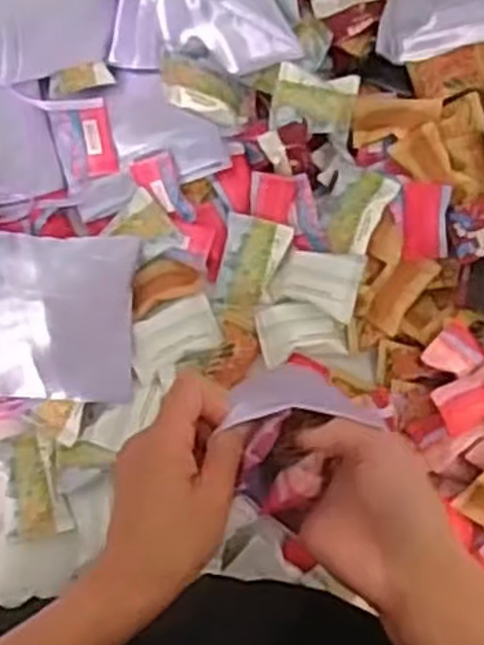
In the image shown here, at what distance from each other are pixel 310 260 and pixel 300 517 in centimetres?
24.1

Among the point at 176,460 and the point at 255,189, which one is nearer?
the point at 176,460

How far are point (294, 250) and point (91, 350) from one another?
0.571 ft

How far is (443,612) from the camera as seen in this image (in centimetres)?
42.3

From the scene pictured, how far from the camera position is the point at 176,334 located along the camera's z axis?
68.3 cm

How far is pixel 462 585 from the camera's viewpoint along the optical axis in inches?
16.81

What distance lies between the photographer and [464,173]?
0.683 meters

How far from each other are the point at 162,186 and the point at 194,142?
4.1 cm

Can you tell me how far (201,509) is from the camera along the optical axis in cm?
46.4

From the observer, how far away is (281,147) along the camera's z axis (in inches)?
26.55

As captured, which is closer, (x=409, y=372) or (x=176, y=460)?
(x=176, y=460)

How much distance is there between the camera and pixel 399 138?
2.252 feet

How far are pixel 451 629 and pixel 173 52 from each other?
0.463 metres

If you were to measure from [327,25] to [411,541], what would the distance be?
0.425m

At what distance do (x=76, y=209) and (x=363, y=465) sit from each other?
342 mm

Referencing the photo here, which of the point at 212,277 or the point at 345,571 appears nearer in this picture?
the point at 345,571

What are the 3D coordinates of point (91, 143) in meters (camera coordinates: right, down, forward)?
(-0.116, -0.137, 0.678)

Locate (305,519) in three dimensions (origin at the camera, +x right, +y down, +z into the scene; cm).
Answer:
(3.5, 10.9, 49.9)

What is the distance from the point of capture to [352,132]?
0.705 meters

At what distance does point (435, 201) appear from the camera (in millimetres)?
673

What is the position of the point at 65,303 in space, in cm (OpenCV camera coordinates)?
(-13.1, -1.4, 65.6)
